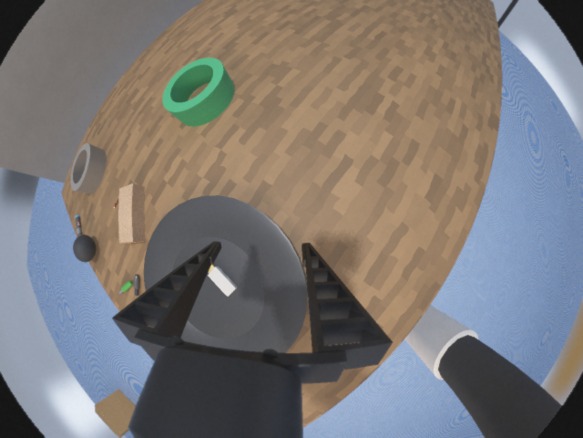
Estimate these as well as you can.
From the lens, the plug located at (221, 280) is about 24 cm away.
The camera is separated from the plate located at (245, 262) by 24 cm.
The z-distance from the camera to the spot at (308, 336) is 23 cm.
In this image, the depth of the box located at (131, 213) is roughly 25 cm.
The depth of the spot at (376, 188) is 24 cm.
Measured from the camera, the spot at (336, 140) is 25 cm away.
The camera sees the ball located at (84, 248) at a depth of 25 cm.
